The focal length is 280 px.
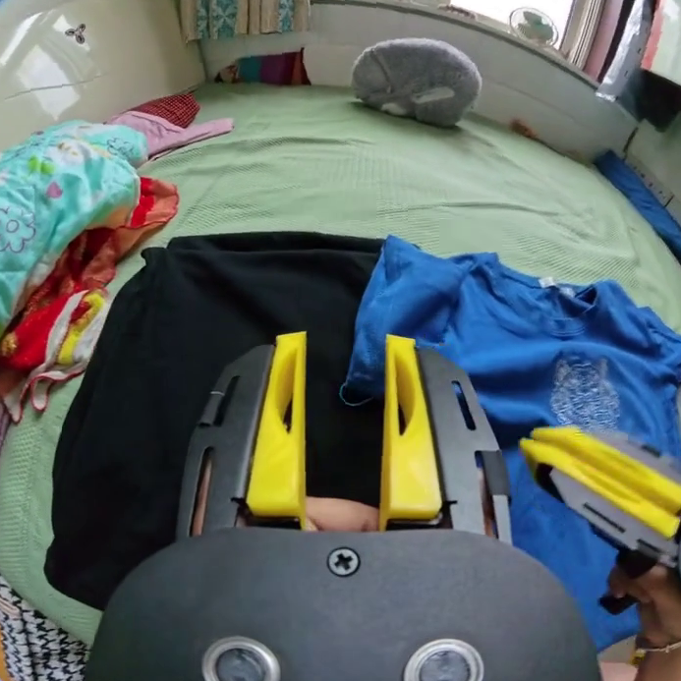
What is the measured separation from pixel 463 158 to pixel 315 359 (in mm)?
862

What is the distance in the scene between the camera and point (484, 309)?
35.5 cm

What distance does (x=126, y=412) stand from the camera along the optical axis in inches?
7.06

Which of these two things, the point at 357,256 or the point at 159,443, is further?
the point at 357,256

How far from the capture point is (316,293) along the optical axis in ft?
0.930

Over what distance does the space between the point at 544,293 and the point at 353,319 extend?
13.22 inches

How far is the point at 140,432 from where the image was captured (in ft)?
0.584

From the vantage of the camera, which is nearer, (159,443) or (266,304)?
(159,443)

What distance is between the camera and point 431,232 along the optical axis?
17.46 inches

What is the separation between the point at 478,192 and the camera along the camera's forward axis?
57.1 cm

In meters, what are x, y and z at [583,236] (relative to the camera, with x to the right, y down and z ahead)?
(0.671, -0.300, 0.555)

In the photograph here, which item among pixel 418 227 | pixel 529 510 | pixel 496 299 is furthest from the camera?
pixel 418 227

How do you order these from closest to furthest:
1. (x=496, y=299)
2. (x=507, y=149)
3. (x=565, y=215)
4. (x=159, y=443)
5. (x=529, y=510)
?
(x=159, y=443)
(x=529, y=510)
(x=496, y=299)
(x=565, y=215)
(x=507, y=149)

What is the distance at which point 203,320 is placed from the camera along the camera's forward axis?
0.835ft

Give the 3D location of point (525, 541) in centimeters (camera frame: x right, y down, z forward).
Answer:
(20.8, 22.5, 21.5)

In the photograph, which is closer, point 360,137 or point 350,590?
point 350,590

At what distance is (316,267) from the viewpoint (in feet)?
0.985

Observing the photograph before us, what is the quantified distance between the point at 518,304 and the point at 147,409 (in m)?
0.475

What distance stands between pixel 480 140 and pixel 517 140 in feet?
1.282

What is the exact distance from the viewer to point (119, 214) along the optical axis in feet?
1.180

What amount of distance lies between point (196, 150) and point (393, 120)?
2.379 feet

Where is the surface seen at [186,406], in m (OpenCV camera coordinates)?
(-0.129, 0.053, 0.205)

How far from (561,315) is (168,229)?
710mm
